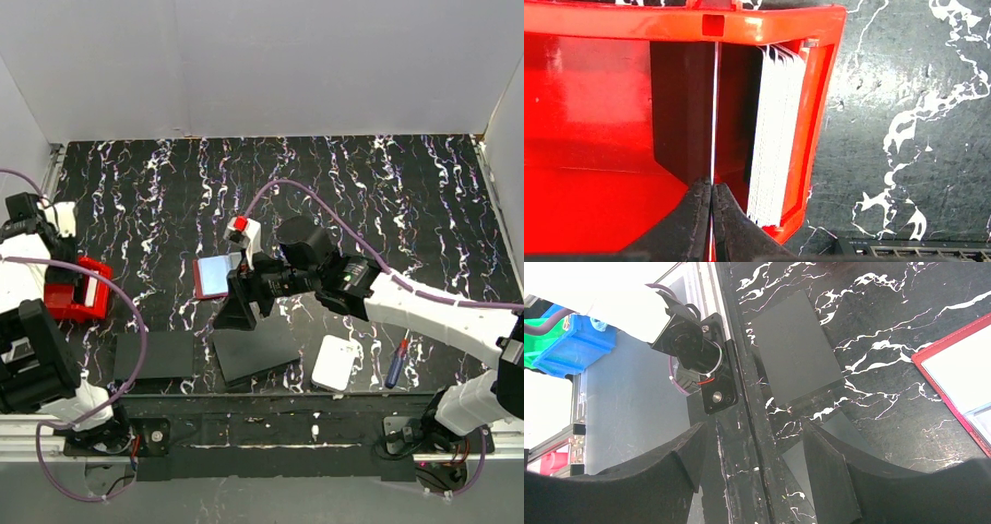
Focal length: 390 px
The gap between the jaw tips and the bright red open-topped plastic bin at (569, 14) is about 8 cm.
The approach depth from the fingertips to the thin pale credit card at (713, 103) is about 3 cm.
